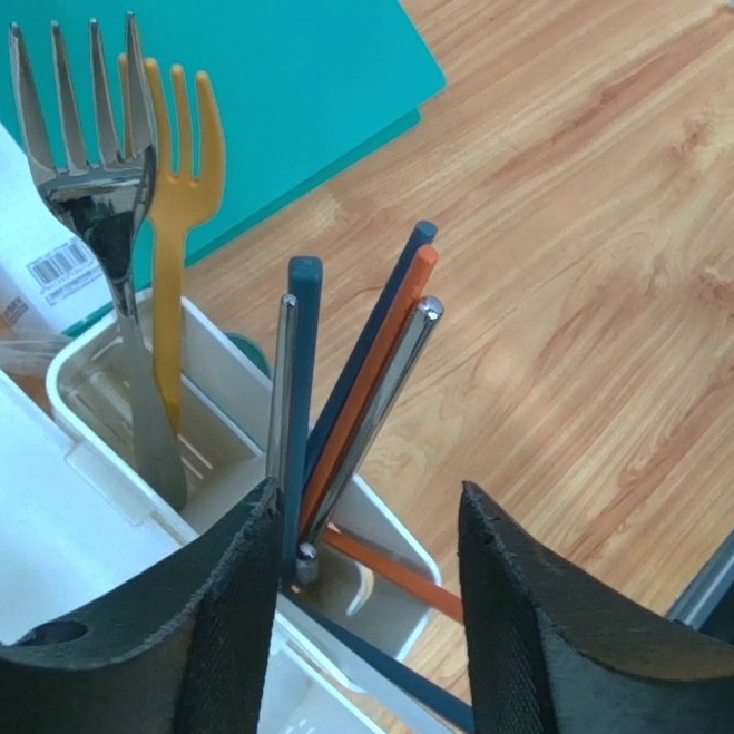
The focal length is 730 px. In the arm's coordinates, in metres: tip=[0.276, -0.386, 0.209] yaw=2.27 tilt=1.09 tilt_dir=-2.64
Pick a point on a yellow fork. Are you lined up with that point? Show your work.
Yellow fork: pixel (185, 159)
Where the gripper would land if lowered vertically: (218, 520)
Error right in the image ≈ -0.039 m
Error up in the image ≈ 0.079 m
Image right, in the arm's axes = (cos(yaw), sin(yaw)) = (cos(2.27), sin(2.27)) = (-0.644, 0.765)
Image up, in the arm's axes = (-sin(yaw), cos(yaw)) = (-0.765, -0.644)
Move = error right · image right + error up · image up = -0.039 · (-0.644, 0.765) + 0.079 · (-0.765, -0.644) = (-0.035, -0.081) m
Goal = tip + move = (0.276, -0.386) + (-0.035, -0.081) = (0.241, -0.467) m
Distance to move = √((-0.035)² + (-0.081)²) = 0.088 m
Lined up (within 0.02 m)? 0.088 ≥ 0.02, so no
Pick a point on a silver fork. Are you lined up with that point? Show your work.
Silver fork: pixel (93, 184)
Where the gripper would land if lowered vertically: (218, 520)
Error right in the image ≈ -0.058 m
Error up in the image ≈ 0.069 m
Image right, in the arm's axes = (cos(yaw), sin(yaw)) = (cos(2.27), sin(2.27)) = (-0.644, 0.765)
Image up, in the arm's axes = (-sin(yaw), cos(yaw)) = (-0.765, -0.644)
Move = error right · image right + error up · image up = -0.058 · (-0.644, 0.765) + 0.069 · (-0.765, -0.644) = (-0.015, -0.089) m
Goal = tip + move = (0.276, -0.386) + (-0.015, -0.089) = (0.261, -0.475) m
Distance to move = √((-0.015)² + (-0.089)²) = 0.090 m
Lined up (within 0.02 m)? 0.090 ≥ 0.02, so no
